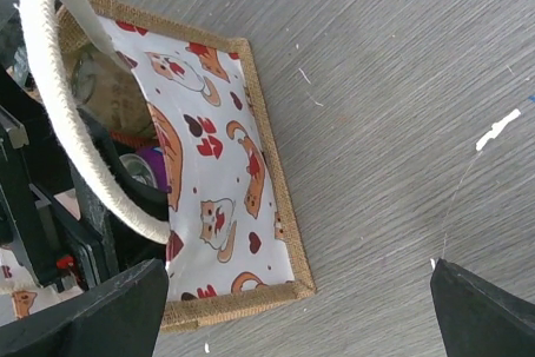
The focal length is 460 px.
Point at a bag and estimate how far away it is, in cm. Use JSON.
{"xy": [236, 256], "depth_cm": 30.8}
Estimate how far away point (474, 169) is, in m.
0.286
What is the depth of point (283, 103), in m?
0.371
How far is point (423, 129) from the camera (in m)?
0.304
